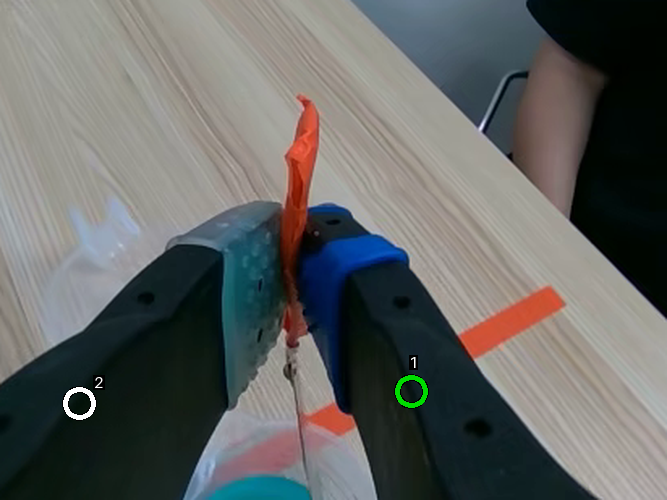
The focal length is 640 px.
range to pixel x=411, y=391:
7.3 centimetres
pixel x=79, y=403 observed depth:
6.9 centimetres
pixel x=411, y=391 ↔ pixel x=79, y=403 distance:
3.6 centimetres
